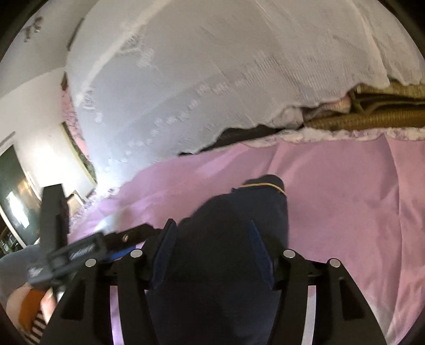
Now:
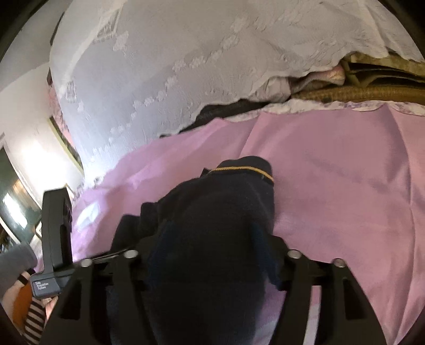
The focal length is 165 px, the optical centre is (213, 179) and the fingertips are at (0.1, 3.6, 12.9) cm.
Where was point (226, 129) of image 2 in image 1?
[248, 154]
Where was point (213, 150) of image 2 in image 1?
[238, 173]
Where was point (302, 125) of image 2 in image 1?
[314, 154]
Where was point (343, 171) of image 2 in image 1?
[345, 192]
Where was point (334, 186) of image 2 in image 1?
[337, 205]
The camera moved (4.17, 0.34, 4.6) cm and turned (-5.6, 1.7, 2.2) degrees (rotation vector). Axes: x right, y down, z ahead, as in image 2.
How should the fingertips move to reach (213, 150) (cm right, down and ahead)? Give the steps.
In image 1: (238, 173)
Lens distortion: small
With the camera's turn undone = (238, 173) rotated by (5.6, -1.7, -2.2) degrees = (233, 156)
Disparity in x = 233 - 213 = 20 px
Pixels from centre = 233 - 213 = 20 px
Depth = (focal length * move right - pixels from centre * move ahead) / disparity = (165 * 4.17 - 20 * 4.6) / 20 = (688.05 - 92) / 20 = 596.05 / 20 = 29.8 cm
Right of the camera = (x - centre x) * depth / focal length = (213 - 213) * 29.8 / 165 = 0.0 cm
Down from the camera = (y - centre y) * depth / focal length = (150 - 179) * 29.8 / 165 = -5.2 cm
From the fingertips = (right, down, depth) - fingertips = (0.0, -5.2, 29.8) - (0.1, 3.6, 12.9) = (-0.1, -8.8, 16.9) cm
Would the fingertips close on that exact spot? no
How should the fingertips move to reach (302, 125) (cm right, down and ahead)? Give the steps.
In image 1: (314, 154)
Lens distortion: too large to triangulate
Estimated depth ≈ 21.1 cm
Right of the camera ≈ 13.2 cm
Down from the camera ≈ -8.1 cm
From the fingertips = (right, down, depth) - fingertips = (13.2, -8.1, 21.1) - (0.1, 3.6, 12.9) = (13.1, -11.7, 8.2) cm
Would the fingertips close on that exact spot? no
